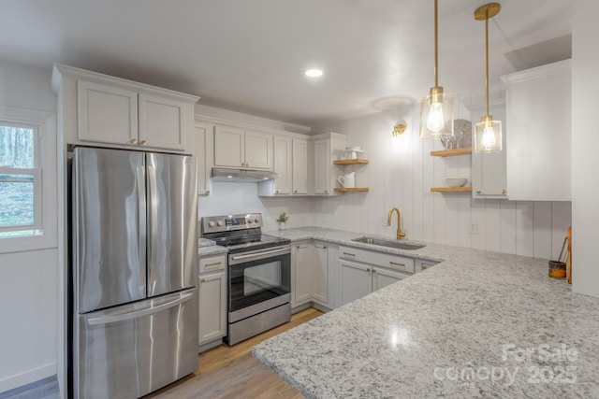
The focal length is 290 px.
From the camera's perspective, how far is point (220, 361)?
253 cm

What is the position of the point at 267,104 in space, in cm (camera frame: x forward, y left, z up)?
(321, 35, 105)

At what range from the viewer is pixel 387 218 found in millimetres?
3459

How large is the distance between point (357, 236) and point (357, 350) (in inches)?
100

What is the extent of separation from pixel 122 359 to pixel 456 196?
3.12 metres

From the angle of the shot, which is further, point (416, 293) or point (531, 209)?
point (531, 209)

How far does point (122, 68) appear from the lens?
2.25 meters

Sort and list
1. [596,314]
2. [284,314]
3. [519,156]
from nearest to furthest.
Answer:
1. [596,314]
2. [519,156]
3. [284,314]

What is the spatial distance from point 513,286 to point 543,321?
51 centimetres

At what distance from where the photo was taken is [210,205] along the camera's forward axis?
127 inches

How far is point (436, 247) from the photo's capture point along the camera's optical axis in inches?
113

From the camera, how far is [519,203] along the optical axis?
2.53 metres

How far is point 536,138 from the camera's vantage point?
6.49 feet

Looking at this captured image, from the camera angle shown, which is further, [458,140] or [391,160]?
[391,160]

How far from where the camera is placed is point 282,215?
12.7ft

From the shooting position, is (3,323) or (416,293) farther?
(3,323)

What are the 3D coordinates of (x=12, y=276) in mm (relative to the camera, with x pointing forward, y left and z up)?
(2203, 2159, -578)

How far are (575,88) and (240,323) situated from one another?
2.95 meters

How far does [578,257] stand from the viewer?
5.04ft

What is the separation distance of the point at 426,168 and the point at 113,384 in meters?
3.25

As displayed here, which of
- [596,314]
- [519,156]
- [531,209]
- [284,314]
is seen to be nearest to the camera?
[596,314]

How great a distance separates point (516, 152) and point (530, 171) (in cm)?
16

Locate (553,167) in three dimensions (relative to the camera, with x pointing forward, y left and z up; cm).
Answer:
(194, -168, 21)
